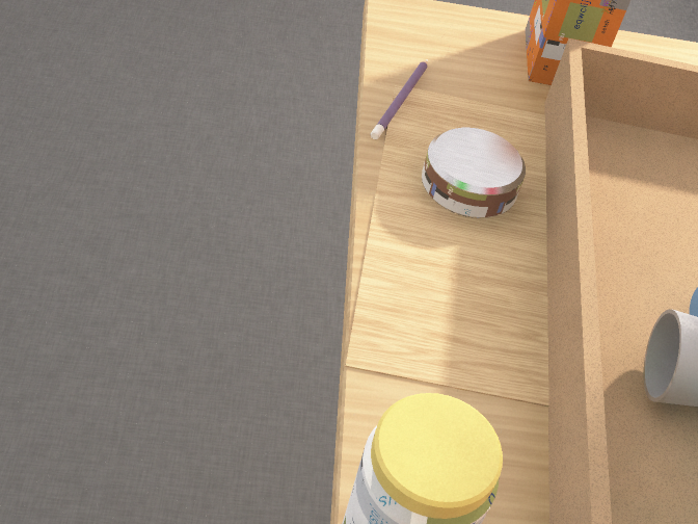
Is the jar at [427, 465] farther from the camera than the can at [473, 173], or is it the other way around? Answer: can
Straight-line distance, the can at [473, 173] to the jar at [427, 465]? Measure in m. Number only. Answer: 0.348
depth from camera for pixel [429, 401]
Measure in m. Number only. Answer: 0.474
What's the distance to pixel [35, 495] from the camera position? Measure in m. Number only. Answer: 1.339
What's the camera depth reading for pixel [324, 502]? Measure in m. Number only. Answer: 1.397
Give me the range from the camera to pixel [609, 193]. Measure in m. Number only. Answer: 0.802
